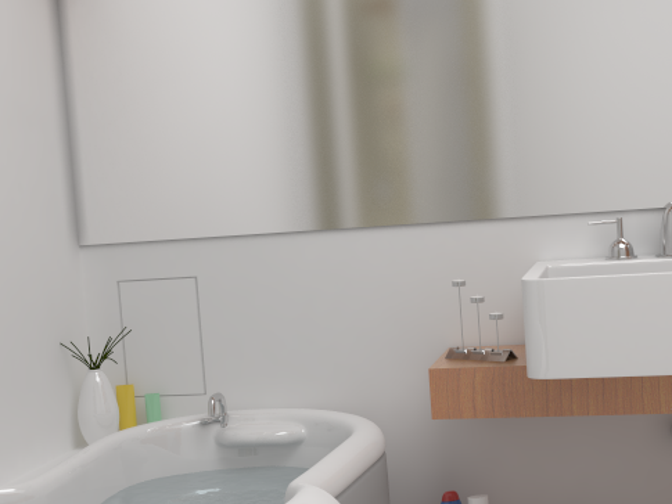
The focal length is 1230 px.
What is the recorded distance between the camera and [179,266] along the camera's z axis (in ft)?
11.2

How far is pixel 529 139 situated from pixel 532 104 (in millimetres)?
88

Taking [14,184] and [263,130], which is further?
[263,130]

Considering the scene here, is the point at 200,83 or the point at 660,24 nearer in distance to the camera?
the point at 660,24

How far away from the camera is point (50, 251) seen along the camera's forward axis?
330 centimetres

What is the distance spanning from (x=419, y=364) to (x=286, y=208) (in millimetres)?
554

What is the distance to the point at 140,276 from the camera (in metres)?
3.45

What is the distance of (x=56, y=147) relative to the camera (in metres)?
3.38

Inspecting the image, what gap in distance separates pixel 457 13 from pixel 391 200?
1.68 ft

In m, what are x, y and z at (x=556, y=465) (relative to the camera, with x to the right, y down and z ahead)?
(0.58, 0.56, 3.22)

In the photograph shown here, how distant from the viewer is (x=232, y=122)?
3.35 m

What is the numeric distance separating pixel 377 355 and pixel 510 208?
531 millimetres

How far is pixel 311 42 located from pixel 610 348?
120cm

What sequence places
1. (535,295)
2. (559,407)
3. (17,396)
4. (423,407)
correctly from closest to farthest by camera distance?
(535,295), (559,407), (17,396), (423,407)

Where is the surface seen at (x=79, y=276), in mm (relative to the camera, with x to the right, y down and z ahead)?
(-727, 69, 3471)

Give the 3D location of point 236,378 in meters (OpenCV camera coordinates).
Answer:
(-0.28, 0.35, 3.41)

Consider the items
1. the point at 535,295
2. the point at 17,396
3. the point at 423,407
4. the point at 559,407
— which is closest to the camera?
the point at 535,295

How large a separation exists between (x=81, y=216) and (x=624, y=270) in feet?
4.94

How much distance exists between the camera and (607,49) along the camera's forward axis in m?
3.11

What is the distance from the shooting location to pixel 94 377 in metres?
3.32

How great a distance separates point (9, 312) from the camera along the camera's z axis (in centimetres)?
306

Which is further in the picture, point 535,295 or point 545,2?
point 545,2

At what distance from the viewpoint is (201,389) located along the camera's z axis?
343 cm
